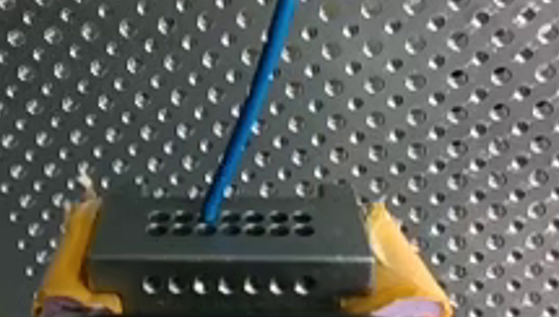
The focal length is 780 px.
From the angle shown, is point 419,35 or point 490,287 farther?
point 490,287

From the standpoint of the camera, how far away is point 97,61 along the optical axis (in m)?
0.397

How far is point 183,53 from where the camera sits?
0.392 meters

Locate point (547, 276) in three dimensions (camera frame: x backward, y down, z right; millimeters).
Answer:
(-451, 65, 147)

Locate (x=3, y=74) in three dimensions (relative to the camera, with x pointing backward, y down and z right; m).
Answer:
(-0.403, -0.044, -0.145)

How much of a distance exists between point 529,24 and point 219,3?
0.482ft

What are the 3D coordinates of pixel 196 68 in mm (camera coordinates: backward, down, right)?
(-396, -46, -42)

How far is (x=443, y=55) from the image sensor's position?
387 millimetres

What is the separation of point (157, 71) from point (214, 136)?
4.7 centimetres

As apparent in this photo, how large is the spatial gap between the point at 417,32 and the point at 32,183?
22.7 cm

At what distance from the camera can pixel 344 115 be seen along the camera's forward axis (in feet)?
1.333

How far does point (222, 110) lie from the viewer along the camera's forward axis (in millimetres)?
407

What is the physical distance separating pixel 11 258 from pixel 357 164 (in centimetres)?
21.6

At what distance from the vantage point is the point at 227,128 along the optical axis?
414 millimetres

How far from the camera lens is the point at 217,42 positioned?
1.274ft

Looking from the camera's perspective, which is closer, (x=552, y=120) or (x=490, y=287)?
(x=552, y=120)

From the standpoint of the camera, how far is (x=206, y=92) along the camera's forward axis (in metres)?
0.403

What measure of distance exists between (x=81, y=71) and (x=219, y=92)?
0.239 ft

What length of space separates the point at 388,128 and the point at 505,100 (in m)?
0.058

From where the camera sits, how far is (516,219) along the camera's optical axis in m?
0.436
